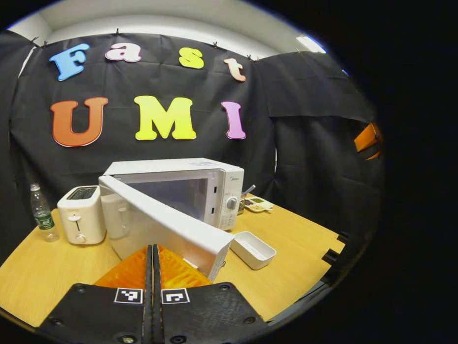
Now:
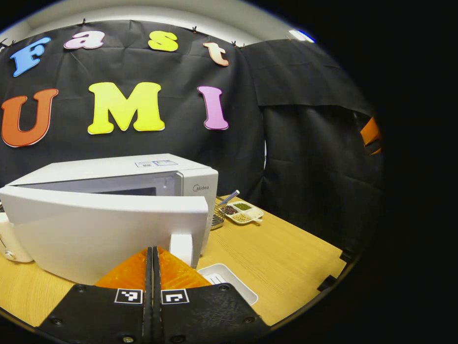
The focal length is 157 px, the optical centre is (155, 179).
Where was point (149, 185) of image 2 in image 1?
[202, 177]
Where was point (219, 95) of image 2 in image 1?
[238, 109]
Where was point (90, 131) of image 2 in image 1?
[137, 137]
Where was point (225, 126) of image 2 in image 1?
[243, 136]
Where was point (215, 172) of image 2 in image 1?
[242, 170]
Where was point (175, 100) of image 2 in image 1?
[203, 113]
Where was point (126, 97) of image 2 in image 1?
[166, 110]
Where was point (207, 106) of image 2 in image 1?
[229, 119]
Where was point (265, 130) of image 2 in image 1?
[275, 139]
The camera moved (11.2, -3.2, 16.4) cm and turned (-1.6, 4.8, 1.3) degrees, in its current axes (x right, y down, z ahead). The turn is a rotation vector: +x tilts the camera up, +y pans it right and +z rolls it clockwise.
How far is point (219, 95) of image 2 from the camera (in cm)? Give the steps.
Match in image 1: (238, 109)
Lens distortion: too large to triangulate
Depth by eye ≈ 70.9 cm
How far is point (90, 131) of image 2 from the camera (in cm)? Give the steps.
Match in image 1: (137, 137)
Lens distortion: too large to triangulate
Depth by eye ≈ 60.3 cm
